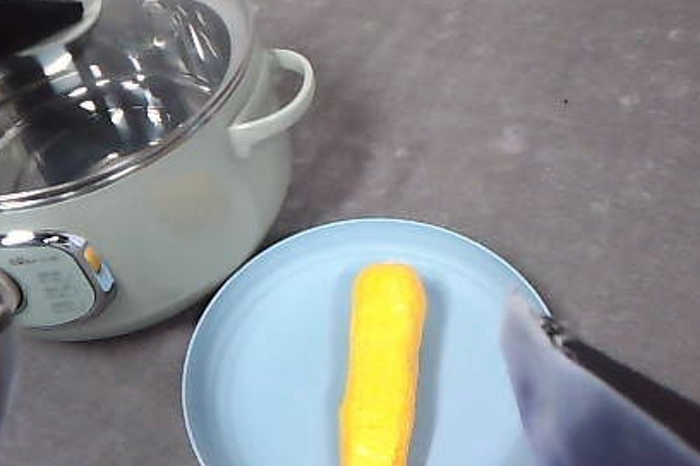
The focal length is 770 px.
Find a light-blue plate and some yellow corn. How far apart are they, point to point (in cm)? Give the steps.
Light-blue plate: at (265, 369), depth ~ 43.4 cm
Yellow corn: at (386, 293), depth ~ 41.2 cm
Gap across the image ~ 7.9 cm
Depth gap = 43.4 - 41.2 = 2.2 cm
Total distance = sqrt(gap across the image**2 + depth gap**2) = sqrt(7.9**2 + 2.2**2) = 8.2 cm
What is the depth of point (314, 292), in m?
0.463
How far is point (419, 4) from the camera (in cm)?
65.9
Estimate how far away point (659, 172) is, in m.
0.482
